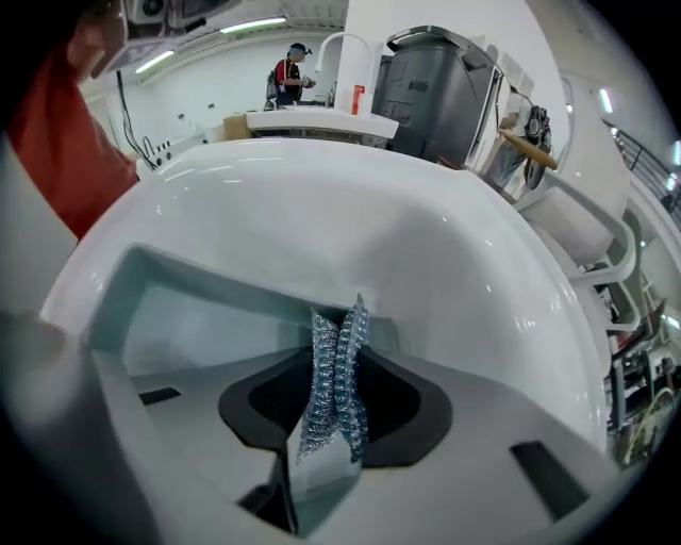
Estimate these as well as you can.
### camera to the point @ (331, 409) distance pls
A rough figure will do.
77 millimetres

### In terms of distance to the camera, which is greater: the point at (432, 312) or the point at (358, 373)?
the point at (432, 312)

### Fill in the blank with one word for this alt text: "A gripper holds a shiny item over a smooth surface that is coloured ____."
White

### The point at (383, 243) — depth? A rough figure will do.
139 millimetres

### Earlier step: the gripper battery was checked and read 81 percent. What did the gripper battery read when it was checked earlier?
The gripper battery read 81 percent.

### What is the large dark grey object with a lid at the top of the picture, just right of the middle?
A plastic bin

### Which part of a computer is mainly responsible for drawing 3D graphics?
The graphics card (GPU)

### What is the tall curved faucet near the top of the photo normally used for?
It is used to let water flow into a sink.

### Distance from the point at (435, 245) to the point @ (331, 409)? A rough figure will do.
136 millimetres

